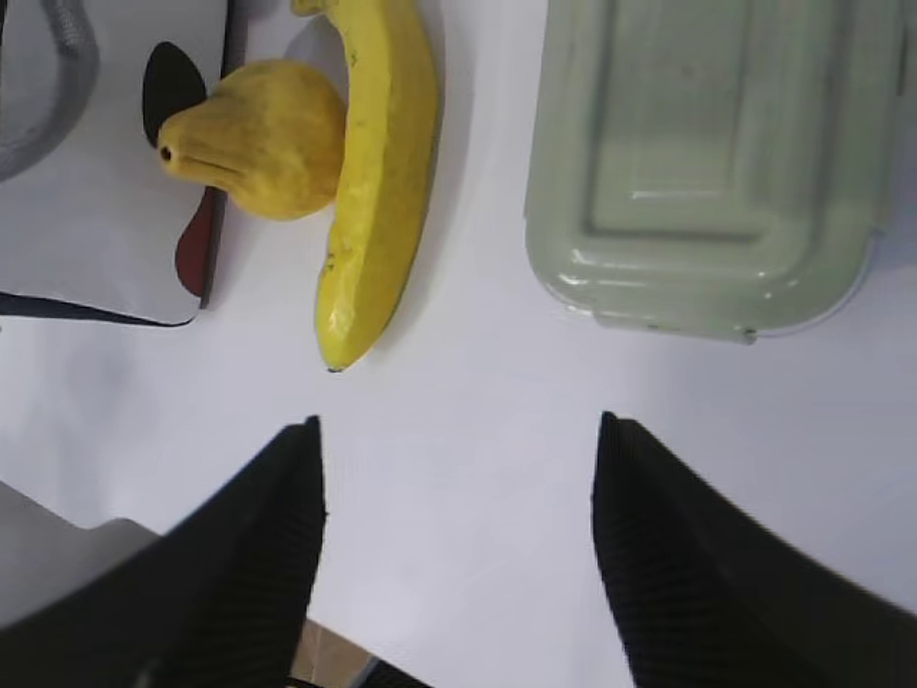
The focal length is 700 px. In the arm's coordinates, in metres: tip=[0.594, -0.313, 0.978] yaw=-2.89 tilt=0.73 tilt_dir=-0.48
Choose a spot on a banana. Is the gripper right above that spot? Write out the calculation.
Banana: pixel (383, 192)
Going straight down, the gripper lands at: (692, 398)
Error right in the picture: about -0.120 m
Error up in the picture: about 0.086 m
Picture right, in the arm's axes = (cos(yaw), sin(yaw)) = (cos(-2.89), sin(-2.89)) = (-0.969, -0.249)
Picture up, in the arm's axes = (-sin(yaw), cos(yaw)) = (0.249, -0.969)
Move = error right * picture right + error up * picture up = -0.120 * (-0.969, -0.249) + 0.086 * (0.249, -0.969) = (0.138, -0.053) m
Target = tip + move = (0.594, -0.313) + (0.138, -0.053) = (0.732, -0.366) m
Distance to move = sqrt(0.138^2 + (-0.053)^2) = 0.148 m
Lined up (within 0.02 m)? 0.148 >= 0.02, so no
